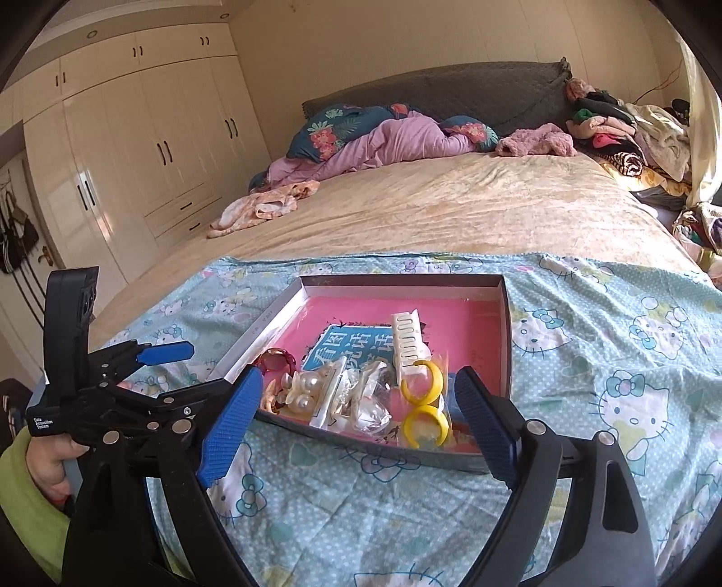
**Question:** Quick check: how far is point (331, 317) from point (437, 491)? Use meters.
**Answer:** 0.265

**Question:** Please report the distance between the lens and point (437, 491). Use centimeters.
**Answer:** 16.6

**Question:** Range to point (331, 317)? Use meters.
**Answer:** 0.382

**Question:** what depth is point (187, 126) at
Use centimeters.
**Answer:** 176.1

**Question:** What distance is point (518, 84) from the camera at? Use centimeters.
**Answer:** 118.2

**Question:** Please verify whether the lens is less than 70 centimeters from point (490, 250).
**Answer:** Yes.

